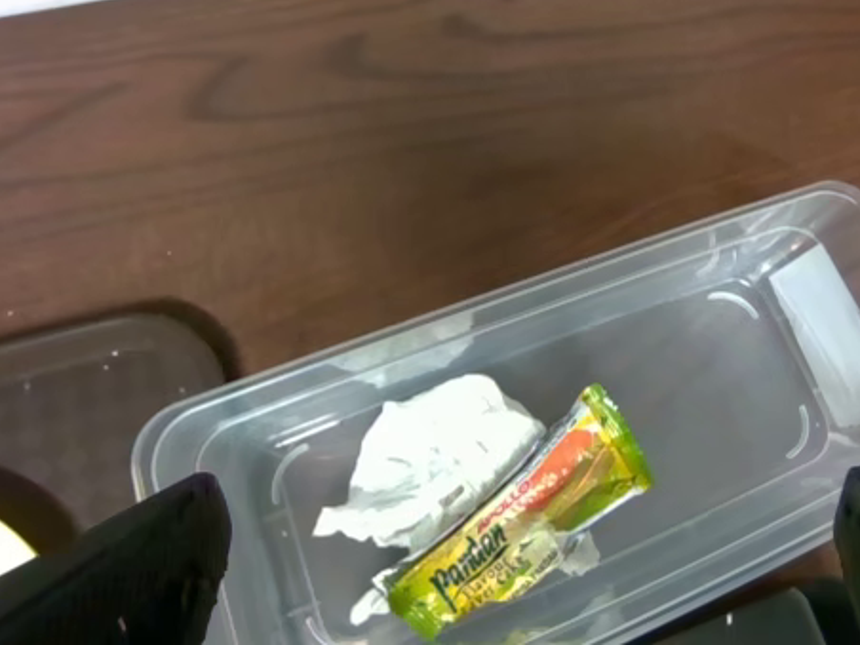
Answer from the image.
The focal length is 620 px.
Prompt: How much further along its pointing direction must the tool tip go to reach the level of the wrapper seen at [526, 514] in m?
Response: approximately 0.143 meters

Prompt: distance gripper fingertips→the tissue seen at [432, 459] in m?
Response: approximately 0.204 meters

Prompt: How far must the arm move sideways so the gripper is aligned with the wrapper seen at [526, 514] in m?
Response: right: 0.002 meters

